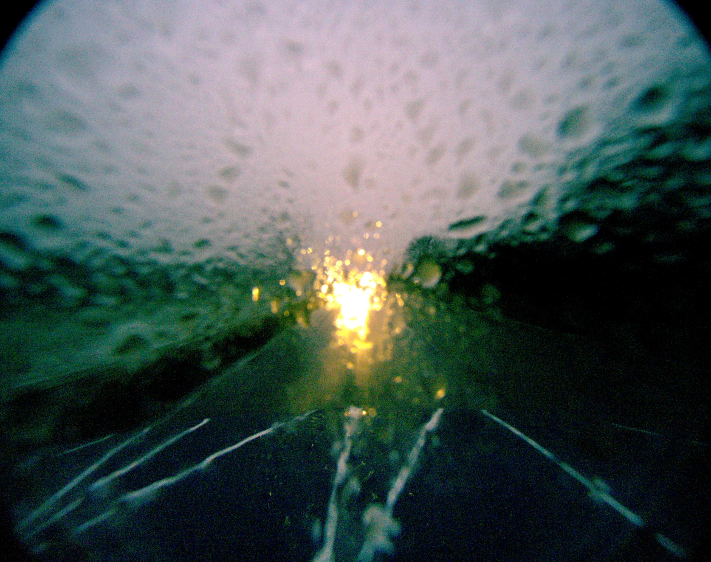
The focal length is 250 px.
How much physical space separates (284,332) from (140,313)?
41.9 m

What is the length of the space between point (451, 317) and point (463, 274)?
1377cm

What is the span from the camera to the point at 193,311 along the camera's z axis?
39236mm

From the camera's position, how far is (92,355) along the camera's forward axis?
15.9 m

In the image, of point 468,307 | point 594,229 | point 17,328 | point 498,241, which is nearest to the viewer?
point 594,229

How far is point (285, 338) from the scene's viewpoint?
7.70 meters

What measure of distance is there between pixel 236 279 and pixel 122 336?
72.8ft

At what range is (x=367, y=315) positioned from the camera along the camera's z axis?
1221cm

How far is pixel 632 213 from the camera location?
11251 millimetres

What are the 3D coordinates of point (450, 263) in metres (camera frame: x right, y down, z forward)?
(9.96, -2.13, 26.47)

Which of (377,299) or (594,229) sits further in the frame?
(377,299)

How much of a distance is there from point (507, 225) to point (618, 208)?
9.14 meters

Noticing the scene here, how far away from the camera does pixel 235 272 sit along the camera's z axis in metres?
7.33

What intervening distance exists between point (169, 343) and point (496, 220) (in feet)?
93.8

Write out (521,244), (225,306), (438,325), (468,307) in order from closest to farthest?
(438,325), (468,307), (521,244), (225,306)

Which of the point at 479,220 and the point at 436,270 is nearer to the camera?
the point at 479,220

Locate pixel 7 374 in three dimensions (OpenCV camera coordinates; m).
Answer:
(-17.98, 4.63, 12.84)

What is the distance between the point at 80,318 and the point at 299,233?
36.1 m

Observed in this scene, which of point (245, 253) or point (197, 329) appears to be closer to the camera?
point (245, 253)

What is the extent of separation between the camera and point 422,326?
354 inches

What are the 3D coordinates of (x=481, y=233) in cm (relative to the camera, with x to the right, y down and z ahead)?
(1143, -460, 2291)

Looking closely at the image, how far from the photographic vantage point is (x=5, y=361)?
49.0 ft

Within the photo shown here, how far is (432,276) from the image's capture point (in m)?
35.7
